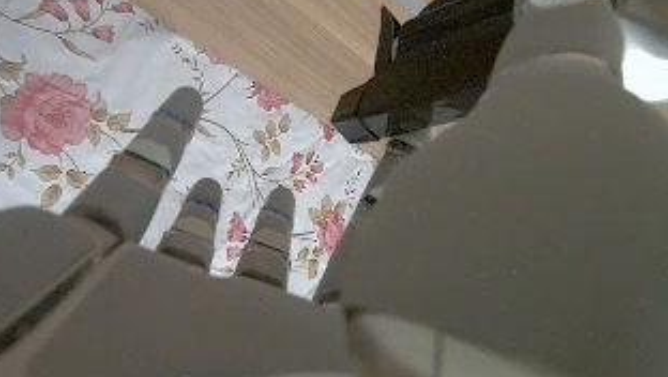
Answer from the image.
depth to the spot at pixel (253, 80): 0.604 m
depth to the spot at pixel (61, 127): 0.469 m
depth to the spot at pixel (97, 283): 0.063 m
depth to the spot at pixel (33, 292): 0.059 m
